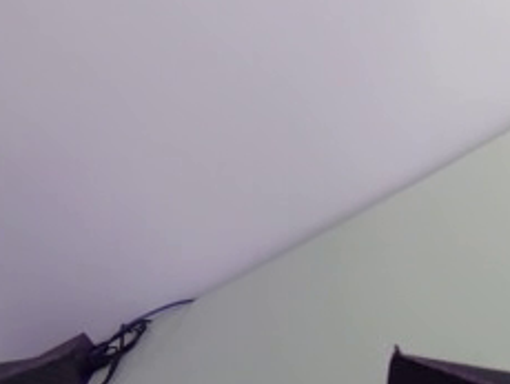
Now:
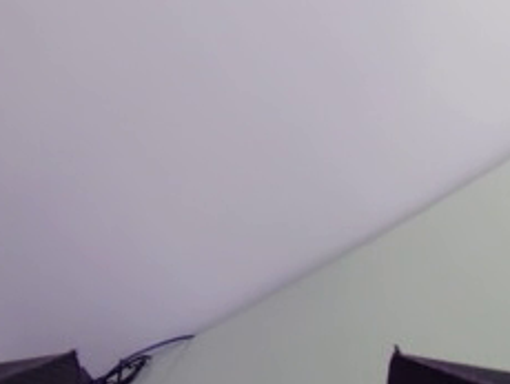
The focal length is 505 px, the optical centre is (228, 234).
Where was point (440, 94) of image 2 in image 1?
[436, 68]
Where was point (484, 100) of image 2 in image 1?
[480, 76]
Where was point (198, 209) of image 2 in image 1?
[194, 178]
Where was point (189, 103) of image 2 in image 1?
[185, 73]
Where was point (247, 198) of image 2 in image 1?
[242, 168]
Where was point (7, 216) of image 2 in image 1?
[1, 187]
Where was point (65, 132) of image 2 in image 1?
[58, 102]
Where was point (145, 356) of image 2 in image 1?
[146, 320]
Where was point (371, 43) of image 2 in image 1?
[369, 16]
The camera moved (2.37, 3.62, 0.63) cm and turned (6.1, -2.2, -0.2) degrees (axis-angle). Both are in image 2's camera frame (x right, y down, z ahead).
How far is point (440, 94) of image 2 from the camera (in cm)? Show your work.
Match in image 1: (436, 68)
Lens distortion: too large to triangulate
Depth by eye ≈ 71.3 cm
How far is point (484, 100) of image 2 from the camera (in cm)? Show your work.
Match in image 1: (480, 76)
Lens distortion: too large to triangulate
Depth by eye ≈ 70.5 cm
